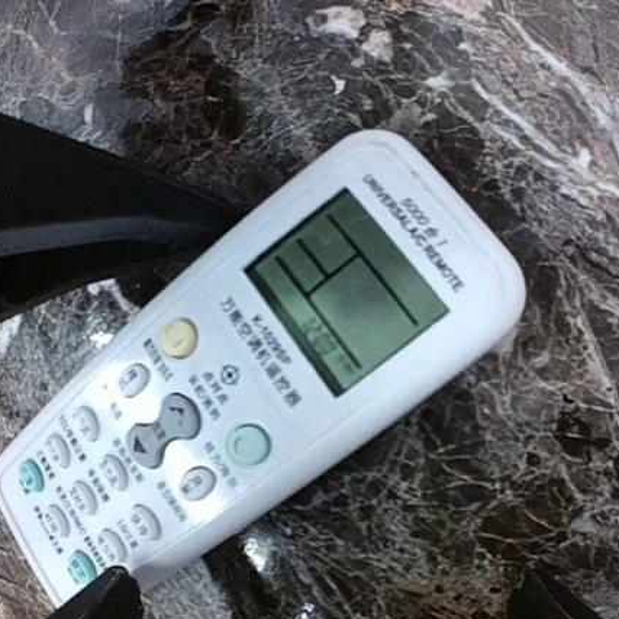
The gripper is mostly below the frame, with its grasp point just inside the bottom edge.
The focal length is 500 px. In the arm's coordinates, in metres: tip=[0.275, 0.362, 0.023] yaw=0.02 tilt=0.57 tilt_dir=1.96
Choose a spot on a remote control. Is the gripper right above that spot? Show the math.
Remote control: at (363, 286)
Spot straight below the gripper: (339, 580)
Gap right in the picture ~ 0.009 m
Gap up in the picture ~ 0.062 m
Picture right, in the arm's axes = (cos(yaw), sin(yaw)) = (cos(0.02), sin(0.02)) = (1.000, 0.020)
Picture up, in the arm's axes = (-sin(yaw), cos(yaw)) = (-0.020, 1.000)
Move = gap right * picture right + gap up * picture up = 0.009 * (1.000, 0.020) + 0.062 * (-0.020, 1.000) = (0.008, 0.062) m
Goal = tip + move = (0.275, 0.362) + (0.008, 0.062) = (0.283, 0.424) m
Distance to move = sqrt(0.008**2 + 0.062**2) = 0.063 m
Lined up (within 0.02 m)? 0.063 >= 0.02, so no
